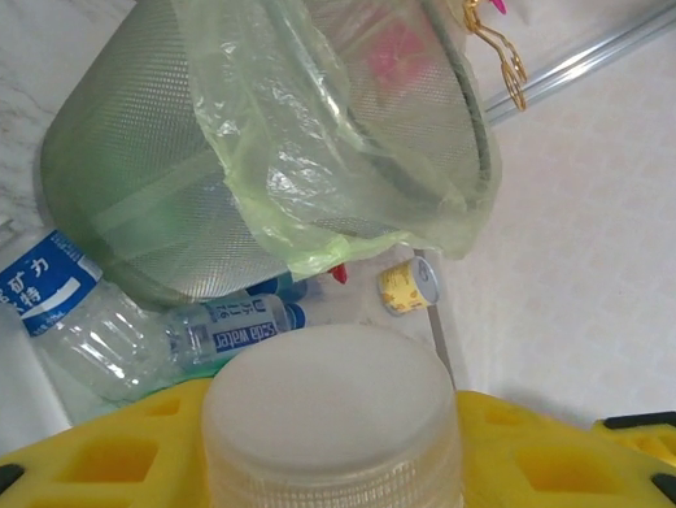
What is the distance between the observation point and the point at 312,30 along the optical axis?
223 millimetres

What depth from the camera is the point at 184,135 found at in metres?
0.290

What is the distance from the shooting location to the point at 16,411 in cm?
29.3

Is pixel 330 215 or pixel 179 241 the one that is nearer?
pixel 330 215

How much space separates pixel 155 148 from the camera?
306mm

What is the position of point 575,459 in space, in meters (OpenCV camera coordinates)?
(0.032, 0.028, 0.069)

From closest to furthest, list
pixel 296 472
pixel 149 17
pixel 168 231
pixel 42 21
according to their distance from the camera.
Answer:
1. pixel 296 472
2. pixel 149 17
3. pixel 168 231
4. pixel 42 21

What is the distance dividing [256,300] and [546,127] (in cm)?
62.6

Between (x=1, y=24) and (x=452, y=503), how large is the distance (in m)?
0.523

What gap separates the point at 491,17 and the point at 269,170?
0.609m

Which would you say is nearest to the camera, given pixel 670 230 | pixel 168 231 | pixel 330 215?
pixel 330 215

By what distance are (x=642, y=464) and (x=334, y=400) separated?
0.042m

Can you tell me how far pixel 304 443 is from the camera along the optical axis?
6.8cm

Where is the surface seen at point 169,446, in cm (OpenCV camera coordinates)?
(-2.3, 2.7, 7.0)

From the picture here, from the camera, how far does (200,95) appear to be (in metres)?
0.257

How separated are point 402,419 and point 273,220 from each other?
0.230 metres

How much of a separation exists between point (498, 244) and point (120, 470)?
850 mm

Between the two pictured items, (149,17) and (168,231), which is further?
(168,231)

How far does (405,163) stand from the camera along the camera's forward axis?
24.7 centimetres

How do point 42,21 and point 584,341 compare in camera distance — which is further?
point 584,341

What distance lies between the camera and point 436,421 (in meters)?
0.072

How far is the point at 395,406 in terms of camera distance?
0.074 meters

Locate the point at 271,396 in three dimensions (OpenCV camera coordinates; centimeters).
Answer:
(-1.0, 2.2, 7.7)
